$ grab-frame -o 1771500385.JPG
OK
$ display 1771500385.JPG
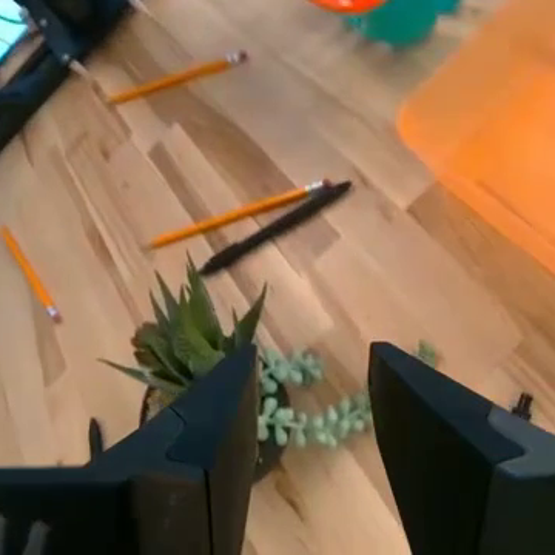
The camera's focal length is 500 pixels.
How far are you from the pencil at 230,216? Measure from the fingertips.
0.325 meters
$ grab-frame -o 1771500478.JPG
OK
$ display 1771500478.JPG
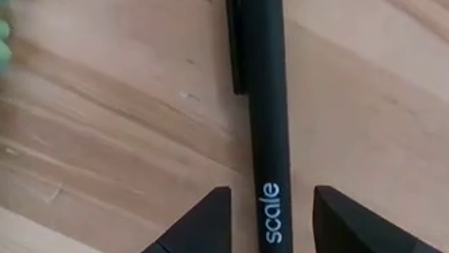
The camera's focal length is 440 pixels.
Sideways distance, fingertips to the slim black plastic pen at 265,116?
Left by 0.003 meters
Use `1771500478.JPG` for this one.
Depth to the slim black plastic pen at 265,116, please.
0.111 meters
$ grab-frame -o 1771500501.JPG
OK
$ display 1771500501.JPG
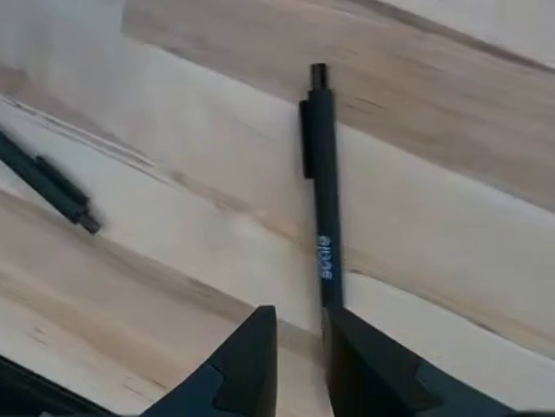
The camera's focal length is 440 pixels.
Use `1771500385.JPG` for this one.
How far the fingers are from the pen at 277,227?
0.293 meters
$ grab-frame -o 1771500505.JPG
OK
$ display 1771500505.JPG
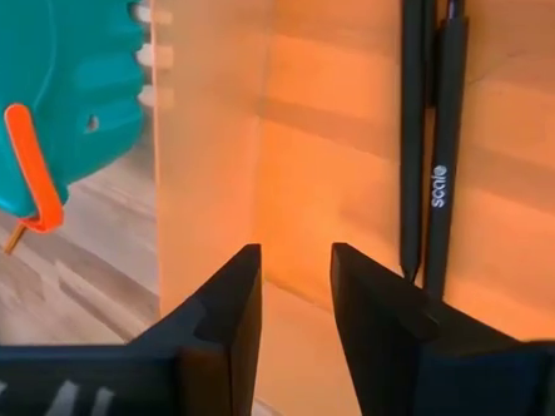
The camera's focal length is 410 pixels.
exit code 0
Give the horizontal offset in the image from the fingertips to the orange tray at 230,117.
Left by 0.027 meters
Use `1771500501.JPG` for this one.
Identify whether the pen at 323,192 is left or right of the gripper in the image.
Right
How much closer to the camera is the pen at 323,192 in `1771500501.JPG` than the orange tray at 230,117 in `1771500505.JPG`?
0.028 meters
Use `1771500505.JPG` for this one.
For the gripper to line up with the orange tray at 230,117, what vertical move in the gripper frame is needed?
Up by 0.018 meters
